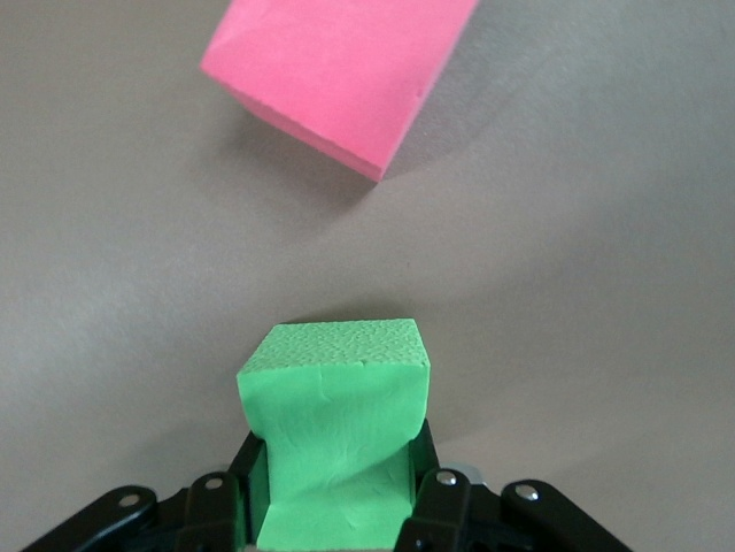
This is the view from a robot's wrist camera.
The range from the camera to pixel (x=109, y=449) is 20.0cm.
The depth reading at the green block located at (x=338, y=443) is 13.6cm.
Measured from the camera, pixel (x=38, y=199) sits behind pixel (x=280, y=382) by 5.3cm.
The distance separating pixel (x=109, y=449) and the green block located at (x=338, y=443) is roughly 12.9cm.
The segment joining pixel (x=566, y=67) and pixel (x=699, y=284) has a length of 10.8cm.
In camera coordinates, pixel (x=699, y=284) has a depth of 18.8cm.
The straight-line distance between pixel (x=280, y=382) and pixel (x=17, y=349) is 14.3cm.
